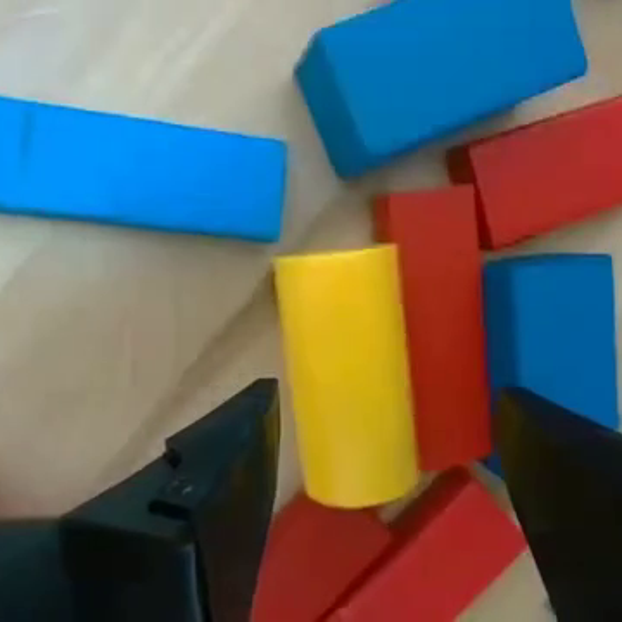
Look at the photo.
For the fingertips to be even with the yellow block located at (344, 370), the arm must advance two centimetres.
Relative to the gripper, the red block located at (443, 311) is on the right.
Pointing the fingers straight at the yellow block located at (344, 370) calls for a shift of one centimetre to the left and zero centimetres up.
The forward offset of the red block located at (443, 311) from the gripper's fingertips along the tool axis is four centimetres.
